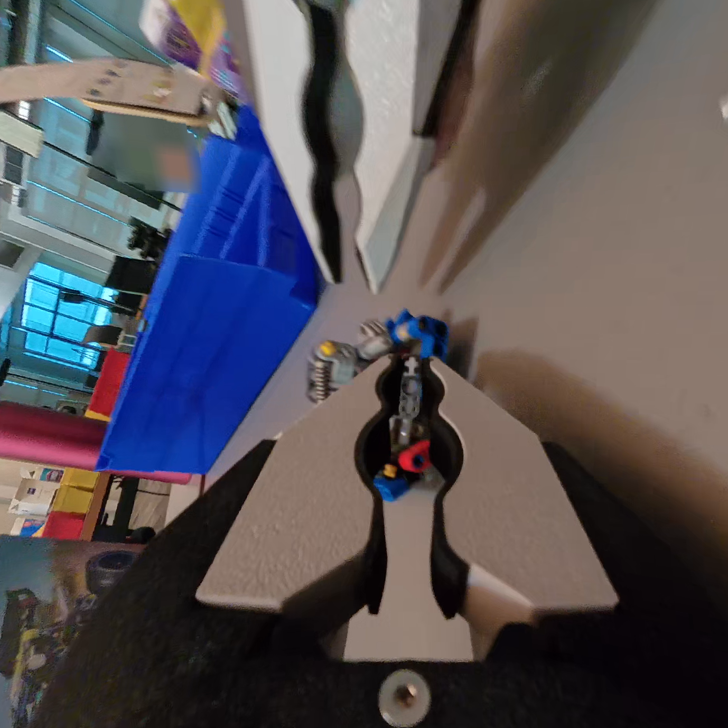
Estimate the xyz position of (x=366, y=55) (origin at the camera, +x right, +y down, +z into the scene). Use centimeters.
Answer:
(0.2, -9.7, 14.6)

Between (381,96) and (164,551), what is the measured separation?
0.146 metres

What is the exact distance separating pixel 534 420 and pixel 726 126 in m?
0.097

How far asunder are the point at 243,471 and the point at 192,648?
0.036m

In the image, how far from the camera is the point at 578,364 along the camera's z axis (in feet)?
0.426

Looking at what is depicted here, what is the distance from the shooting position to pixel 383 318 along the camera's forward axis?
25.2 centimetres

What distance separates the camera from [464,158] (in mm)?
233

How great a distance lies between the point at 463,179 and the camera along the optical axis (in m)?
0.226

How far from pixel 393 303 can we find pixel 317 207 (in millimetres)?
80

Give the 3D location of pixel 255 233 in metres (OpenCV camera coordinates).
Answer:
(-0.117, -0.142, 0.507)

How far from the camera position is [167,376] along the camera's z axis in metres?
0.376

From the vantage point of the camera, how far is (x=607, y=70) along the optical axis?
0.162 metres

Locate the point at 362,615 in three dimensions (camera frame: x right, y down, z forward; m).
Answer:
(0.000, 0.112, 0.179)

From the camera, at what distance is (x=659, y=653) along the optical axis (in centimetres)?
5.0

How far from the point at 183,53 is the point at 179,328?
0.392 m

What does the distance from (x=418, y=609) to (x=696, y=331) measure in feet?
0.428

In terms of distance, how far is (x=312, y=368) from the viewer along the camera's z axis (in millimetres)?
177

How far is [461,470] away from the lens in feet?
0.277
